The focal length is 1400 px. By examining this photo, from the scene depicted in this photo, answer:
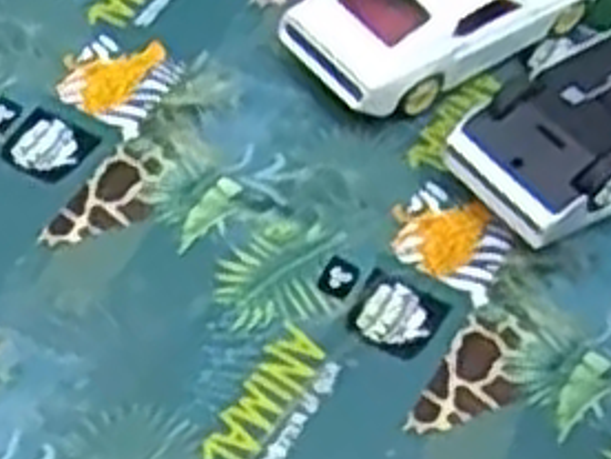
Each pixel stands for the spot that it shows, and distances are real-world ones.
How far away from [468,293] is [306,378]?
67mm

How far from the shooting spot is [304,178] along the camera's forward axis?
0.51 m

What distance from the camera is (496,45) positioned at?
20.93 inches

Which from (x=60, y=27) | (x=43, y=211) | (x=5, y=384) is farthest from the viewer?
(x=60, y=27)

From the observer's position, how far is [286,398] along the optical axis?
446mm

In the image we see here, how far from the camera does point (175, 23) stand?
1.824 feet

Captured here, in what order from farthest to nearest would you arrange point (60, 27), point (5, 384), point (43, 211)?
point (60, 27) → point (43, 211) → point (5, 384)

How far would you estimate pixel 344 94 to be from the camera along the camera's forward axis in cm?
51.0

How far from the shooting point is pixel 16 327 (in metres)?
0.46

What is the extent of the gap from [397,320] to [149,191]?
0.10 metres

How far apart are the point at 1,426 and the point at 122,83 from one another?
155 millimetres

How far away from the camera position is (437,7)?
517 millimetres

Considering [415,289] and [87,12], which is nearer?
[415,289]

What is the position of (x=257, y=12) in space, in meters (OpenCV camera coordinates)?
(-0.019, -0.086, 0.560)

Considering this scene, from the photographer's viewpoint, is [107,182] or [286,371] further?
[107,182]

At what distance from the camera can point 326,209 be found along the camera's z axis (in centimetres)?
50.0

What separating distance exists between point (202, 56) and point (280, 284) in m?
0.12

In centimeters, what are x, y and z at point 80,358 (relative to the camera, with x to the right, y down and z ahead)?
(-7.3, 4.2, 45.1)

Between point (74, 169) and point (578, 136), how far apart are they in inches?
6.97

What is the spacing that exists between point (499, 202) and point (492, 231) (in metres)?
0.02

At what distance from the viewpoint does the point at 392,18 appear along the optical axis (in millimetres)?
523

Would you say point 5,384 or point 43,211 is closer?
point 5,384

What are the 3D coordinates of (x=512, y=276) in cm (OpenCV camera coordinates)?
(7.1, 1.6, 48.6)
